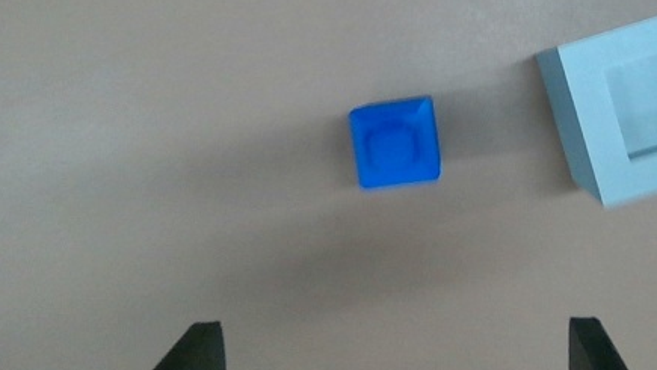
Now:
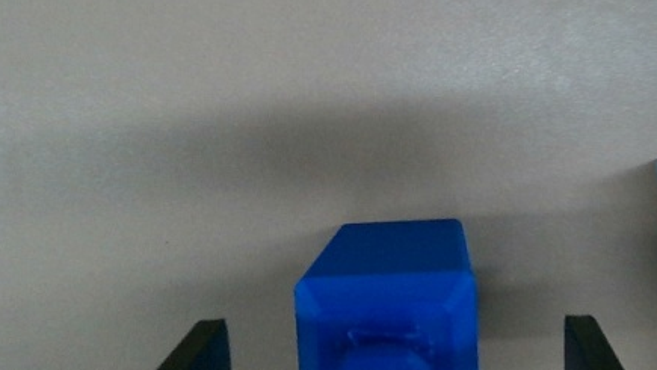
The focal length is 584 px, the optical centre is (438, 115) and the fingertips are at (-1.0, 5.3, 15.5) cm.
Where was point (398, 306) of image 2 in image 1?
[396, 117]
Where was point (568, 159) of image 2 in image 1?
[486, 58]
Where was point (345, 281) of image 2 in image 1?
[370, 106]
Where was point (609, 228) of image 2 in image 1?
[513, 93]
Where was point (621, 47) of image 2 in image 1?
out of view
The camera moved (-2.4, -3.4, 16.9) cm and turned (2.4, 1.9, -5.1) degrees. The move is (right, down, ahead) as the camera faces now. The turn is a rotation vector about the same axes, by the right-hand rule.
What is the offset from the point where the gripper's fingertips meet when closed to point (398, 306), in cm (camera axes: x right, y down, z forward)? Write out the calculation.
In image 1: (396, 117)
Lens distortion: small
With the camera's turn undone = (396, 117) rotated by (-2.4, -1.9, 5.1) degrees = (375, 137)
Parallax in y = 137 - 306 = -169 px
Pixels from centre = 137 - 115 = 22 px
Depth = (focal length × move down - pixels from centre × move ahead) / parallax = (584 × (-3.4) - 22 × 16.9) / (-169) = (-1985.6 - 371.8) / (-169) = -2357.4 / (-169) = 13.9 cm
Right of the camera = (x - centre x) × depth / focal length = (398 - 438) × 13.9 / 584 = -1.0 cm
Down from the camera = (y - centre y) × depth / focal length = (306 - 115) × 13.9 / 584 = 4.5 cm
Offset = (right, down, depth) - fingertips = (-1.0, 4.5, 13.9) - (-1.0, 5.3, 15.5) = (0.0, -0.8, -1.6) cm
Is that point where the fingertips would close? yes
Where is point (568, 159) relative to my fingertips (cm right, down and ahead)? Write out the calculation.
In image 1: (486, 58)
Lens distortion: small
With the camera's turn undone = (486, 58) rotated by (-2.4, -1.9, 5.1) degrees = (470, 86)
Parallax in x = 470 - 568 = -98 px
Pixels from centre = 470 - 438 = 32 px
Depth = (focal length × move right - pixels from centre × move ahead) / parallax = (584 × (-2.4) - 32 × 16.9) / (-98) = (-1401.6 - 540.8) / (-98) = -1942.4 / (-98) = 19.8 cm
Right of the camera = (x - centre x) × depth / focal length = (568 - 438) × 19.8 / 584 = 4.4 cm
Down from the camera = (y - centre y) × depth / focal length = (159 - 115) × 19.8 / 584 = 1.5 cm
Offset = (right, down, depth) - fingertips = (4.4, 1.5, 19.8) - (-1.0, 5.3, 15.5) = (5.4, -3.8, 4.3) cm
Is that point where the fingertips would close? no
